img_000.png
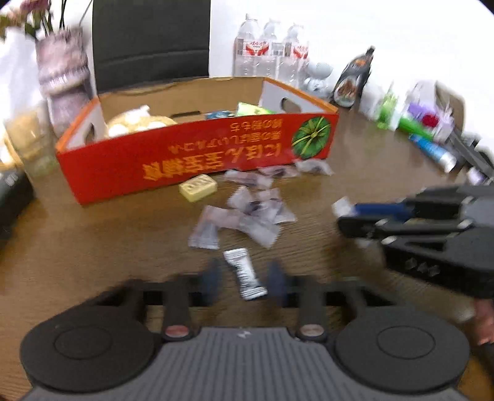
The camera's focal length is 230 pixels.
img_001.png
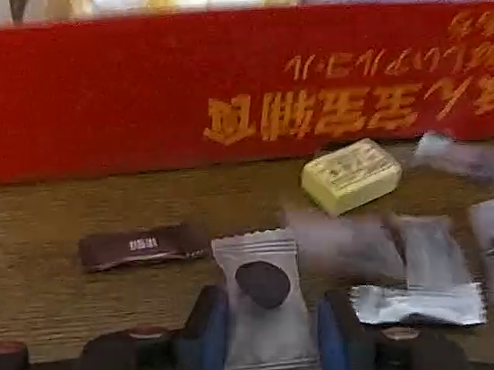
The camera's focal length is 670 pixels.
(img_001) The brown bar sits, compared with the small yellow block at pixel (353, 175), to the left in the photo.
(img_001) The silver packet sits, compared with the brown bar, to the right in the photo.
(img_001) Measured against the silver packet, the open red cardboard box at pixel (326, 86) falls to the left in the image.
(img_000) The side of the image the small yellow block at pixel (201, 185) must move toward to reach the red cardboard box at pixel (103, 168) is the left.
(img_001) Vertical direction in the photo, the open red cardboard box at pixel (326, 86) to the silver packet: down.
